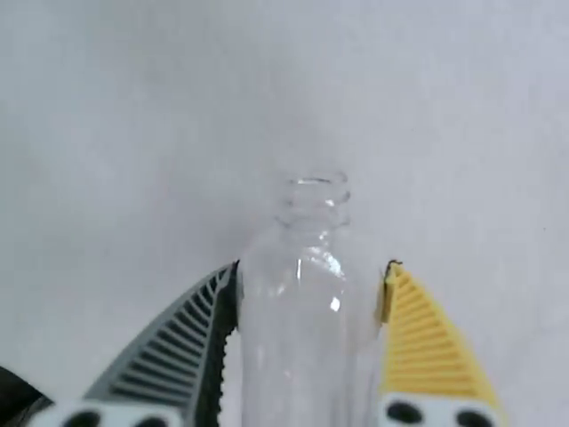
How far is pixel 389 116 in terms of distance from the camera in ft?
0.583

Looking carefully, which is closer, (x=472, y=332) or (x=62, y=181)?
(x=472, y=332)

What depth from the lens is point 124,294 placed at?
213 millimetres

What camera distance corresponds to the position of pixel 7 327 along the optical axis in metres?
0.230

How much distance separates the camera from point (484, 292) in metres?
0.180

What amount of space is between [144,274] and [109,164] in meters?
0.059

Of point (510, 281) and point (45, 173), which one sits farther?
point (45, 173)

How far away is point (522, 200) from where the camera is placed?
172 millimetres

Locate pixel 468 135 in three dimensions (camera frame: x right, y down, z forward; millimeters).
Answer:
(79, -34, 173)

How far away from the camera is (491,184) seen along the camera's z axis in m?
0.174

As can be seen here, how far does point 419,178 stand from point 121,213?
0.486 feet

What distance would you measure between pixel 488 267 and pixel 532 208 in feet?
0.102

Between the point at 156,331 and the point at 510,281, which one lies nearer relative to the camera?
the point at 156,331

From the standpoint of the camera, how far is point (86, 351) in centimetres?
22.2

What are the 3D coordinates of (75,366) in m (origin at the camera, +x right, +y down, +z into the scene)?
(-0.117, 0.085, 0.224)

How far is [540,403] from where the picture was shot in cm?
18.2

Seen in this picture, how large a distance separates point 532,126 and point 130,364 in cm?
17.3
